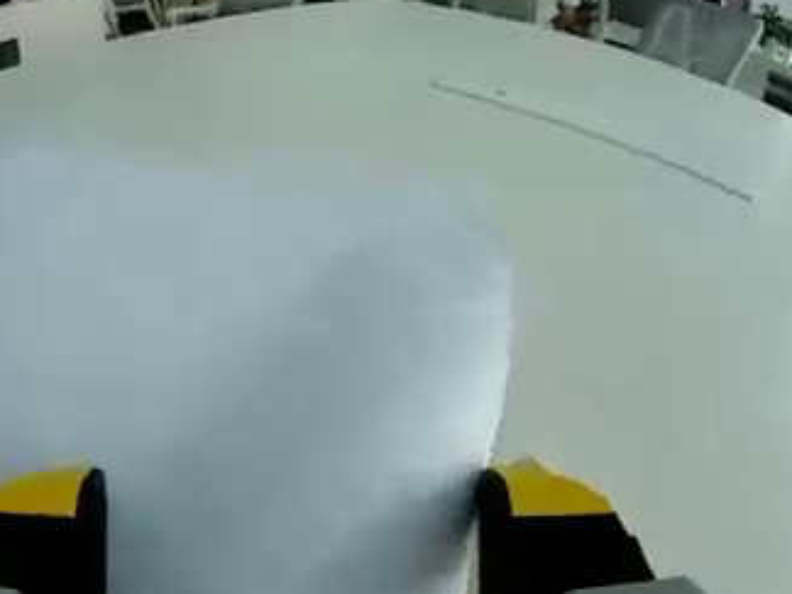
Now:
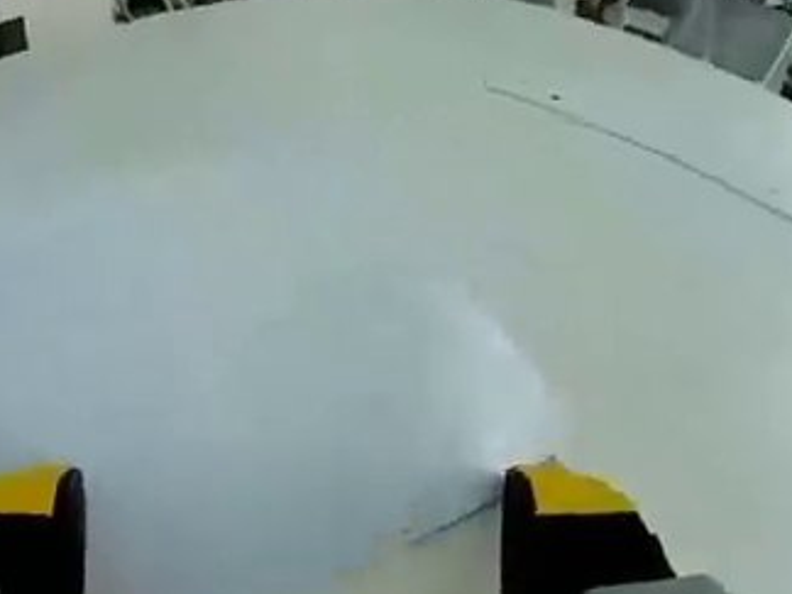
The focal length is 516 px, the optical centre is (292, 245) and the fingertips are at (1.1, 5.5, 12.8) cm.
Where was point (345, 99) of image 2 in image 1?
[324, 106]
